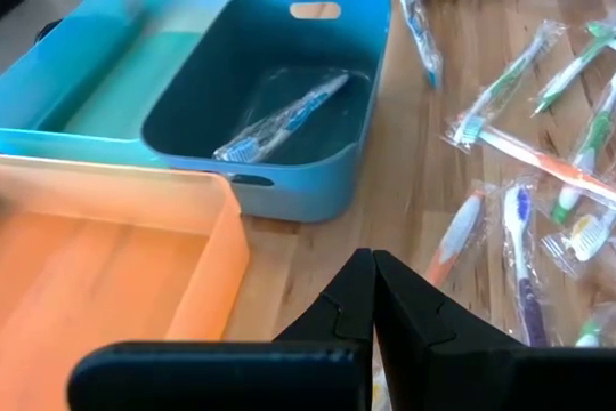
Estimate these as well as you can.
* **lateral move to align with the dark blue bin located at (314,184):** 2.5 centimeters to the left
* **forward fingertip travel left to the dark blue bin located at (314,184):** 11.5 centimeters
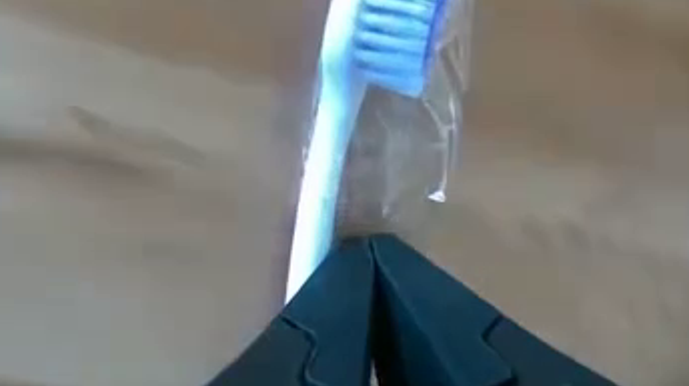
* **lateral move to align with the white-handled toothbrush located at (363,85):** 0.3 centimeters to the left
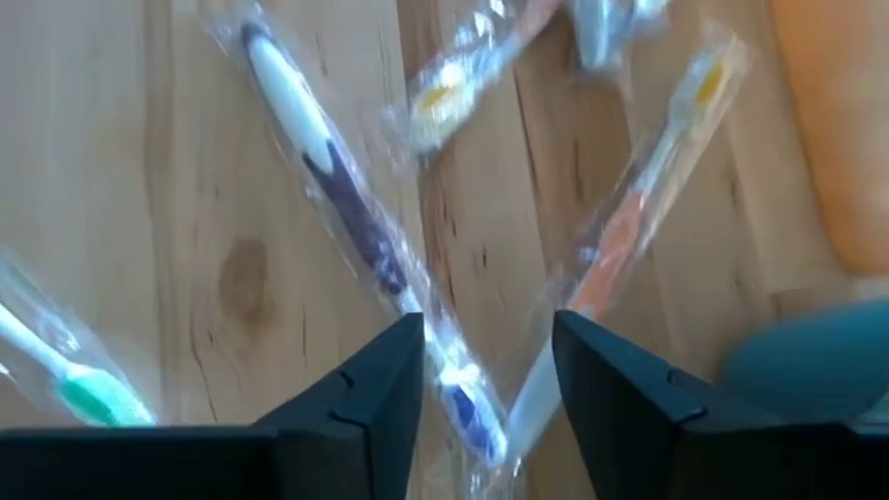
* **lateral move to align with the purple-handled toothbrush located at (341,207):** 5.1 centimeters to the left
